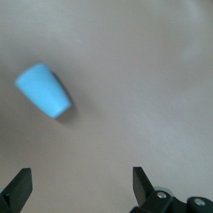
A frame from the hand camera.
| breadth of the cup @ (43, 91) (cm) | 7.1 |
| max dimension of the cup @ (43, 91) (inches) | 4.4 |
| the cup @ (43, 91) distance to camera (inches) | 13.8 |
